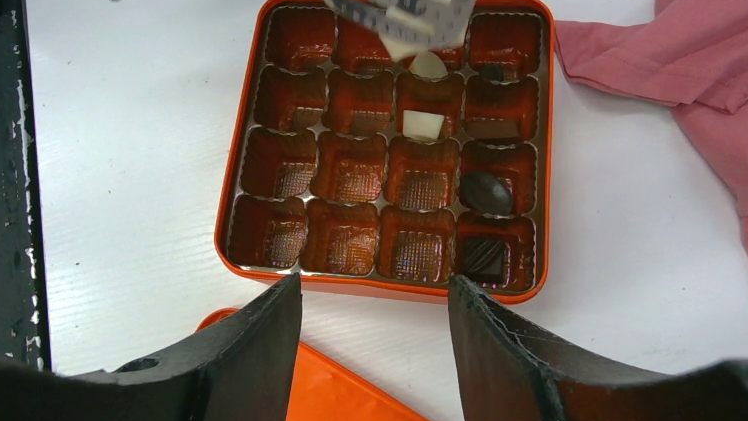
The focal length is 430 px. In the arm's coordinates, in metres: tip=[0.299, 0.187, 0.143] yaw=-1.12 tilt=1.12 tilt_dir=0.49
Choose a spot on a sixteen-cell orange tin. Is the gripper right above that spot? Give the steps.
Sixteen-cell orange tin: at (231, 183)
Spot straight below the gripper: (391, 308)
Error right in the picture ≈ -0.091 m
Error up in the picture ≈ 0.069 m
Picture right, in the arm's axes = (cos(yaw), sin(yaw)) = (cos(-1.12), sin(-1.12)) = (0.436, -0.900)
Picture up, in the arm's axes = (-sin(yaw), cos(yaw)) = (0.900, 0.436)
Move = error right × picture right + error up × picture up = -0.091 × (0.436, -0.900) + 0.069 × (0.900, 0.436) = (0.022, 0.112) m
Goal = tip + move = (0.299, 0.187) + (0.022, 0.112) = (0.321, 0.299) m
Distance to move = √(0.022² + 0.112²) = 0.114 m
Lined up (within 0.02 m)? 0.114 ≥ 0.02, so no
